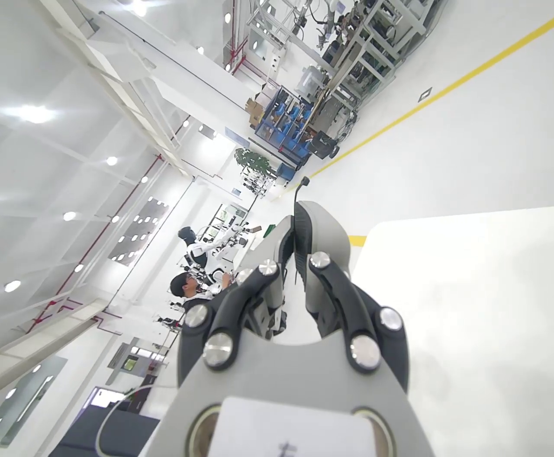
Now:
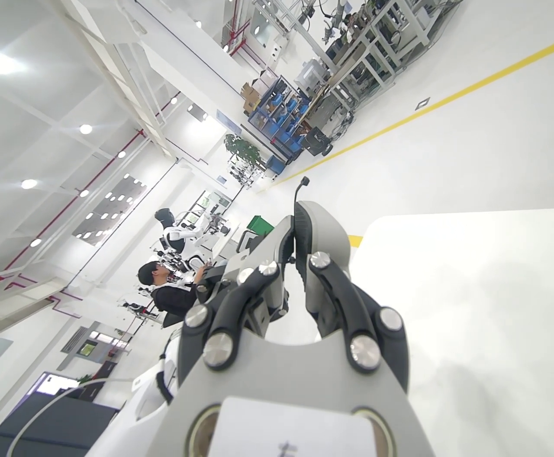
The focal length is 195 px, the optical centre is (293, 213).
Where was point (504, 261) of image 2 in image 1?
[482, 260]
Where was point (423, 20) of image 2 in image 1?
[417, 10]
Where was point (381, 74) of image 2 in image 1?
[381, 69]
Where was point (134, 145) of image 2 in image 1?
[155, 169]
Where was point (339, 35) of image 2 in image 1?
[334, 37]
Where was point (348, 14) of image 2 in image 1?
[341, 16]
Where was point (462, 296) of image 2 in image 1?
[447, 295]
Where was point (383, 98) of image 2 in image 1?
[385, 93]
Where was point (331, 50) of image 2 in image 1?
[327, 55]
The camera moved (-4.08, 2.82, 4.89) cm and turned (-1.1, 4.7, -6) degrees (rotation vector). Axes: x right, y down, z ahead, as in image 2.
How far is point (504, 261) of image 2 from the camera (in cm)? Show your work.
In image 1: (482, 260)
Lens distortion: small
Corrected for the turn = (482, 260) rotated by (1.1, -4.7, 6) degrees = (447, 270)
Shift in x = 447 − 504 = -57 px
Pixels from centre = 447 − 293 = 154 px
Depth = (focal length × move right − pixels from centre × move ahead) ÷ shift = (195 × (-4.08) − 154 × 4.89) ÷ (-57) = (-795.6 − 753.06) ÷ (-57) = -1548.66 ÷ (-57) = 27.2 cm
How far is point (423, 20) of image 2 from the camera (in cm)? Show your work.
In image 1: (417, 10)
Lens distortion: small
Corrected for the turn = (417, 10) rotated by (1.1, -4.7, 6) degrees = (417, 26)
Shift in x = 417 − 423 = -6 px, too small to triangulate
Depth by eye ≈ 275.7 cm
